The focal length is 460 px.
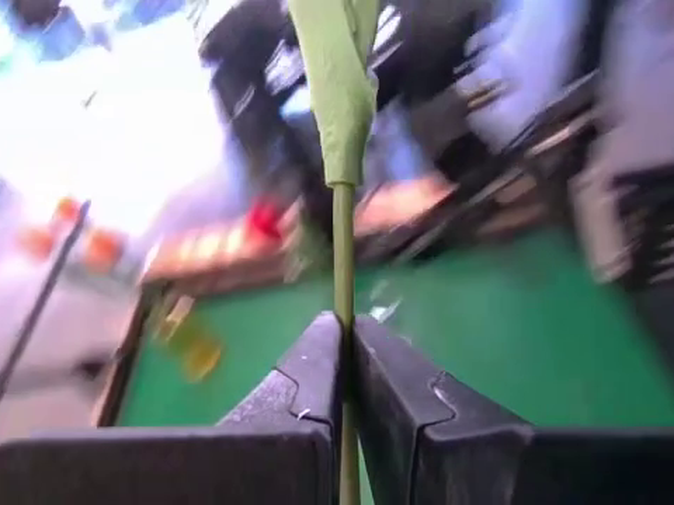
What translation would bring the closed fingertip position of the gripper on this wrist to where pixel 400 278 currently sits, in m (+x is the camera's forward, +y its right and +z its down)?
(0.619, 0.097, 0.021)

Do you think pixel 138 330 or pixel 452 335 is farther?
pixel 138 330

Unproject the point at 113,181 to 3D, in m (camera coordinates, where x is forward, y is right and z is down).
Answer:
(2.985, -1.528, -0.483)

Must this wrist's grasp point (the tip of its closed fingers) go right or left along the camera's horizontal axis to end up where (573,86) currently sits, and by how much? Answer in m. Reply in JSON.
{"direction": "right", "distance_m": 0.286}

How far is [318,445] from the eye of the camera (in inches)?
1.35

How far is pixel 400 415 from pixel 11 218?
3.805 meters

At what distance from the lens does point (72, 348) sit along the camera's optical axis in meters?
1.996

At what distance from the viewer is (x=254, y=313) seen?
0.747m

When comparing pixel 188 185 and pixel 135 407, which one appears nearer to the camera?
pixel 135 407

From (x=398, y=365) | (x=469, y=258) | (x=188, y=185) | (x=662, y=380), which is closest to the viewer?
(x=398, y=365)

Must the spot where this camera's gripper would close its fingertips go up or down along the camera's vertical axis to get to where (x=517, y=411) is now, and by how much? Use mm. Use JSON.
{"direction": "down", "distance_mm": 166}

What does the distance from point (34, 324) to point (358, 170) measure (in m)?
2.620

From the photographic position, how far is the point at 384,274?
744mm

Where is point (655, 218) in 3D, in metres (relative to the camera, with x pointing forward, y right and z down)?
(0.709, 0.472, -0.051)

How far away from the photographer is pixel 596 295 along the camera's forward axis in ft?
2.067

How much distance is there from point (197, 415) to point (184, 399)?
1.55 inches

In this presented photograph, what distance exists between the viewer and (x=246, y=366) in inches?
26.60

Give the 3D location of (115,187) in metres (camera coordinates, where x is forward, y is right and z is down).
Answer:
(2.900, -1.465, -0.432)

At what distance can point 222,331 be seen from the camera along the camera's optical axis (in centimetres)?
73.6

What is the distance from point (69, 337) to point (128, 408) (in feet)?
5.546

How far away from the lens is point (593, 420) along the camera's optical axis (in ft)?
1.697

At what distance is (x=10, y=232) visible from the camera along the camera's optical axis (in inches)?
115.04

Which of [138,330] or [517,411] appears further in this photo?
[138,330]

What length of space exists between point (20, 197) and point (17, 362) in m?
1.790

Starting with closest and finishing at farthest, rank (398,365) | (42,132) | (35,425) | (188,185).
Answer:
1. (398,365)
2. (35,425)
3. (188,185)
4. (42,132)

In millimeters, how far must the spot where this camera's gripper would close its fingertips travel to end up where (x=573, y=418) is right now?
516

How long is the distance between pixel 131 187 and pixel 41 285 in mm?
814
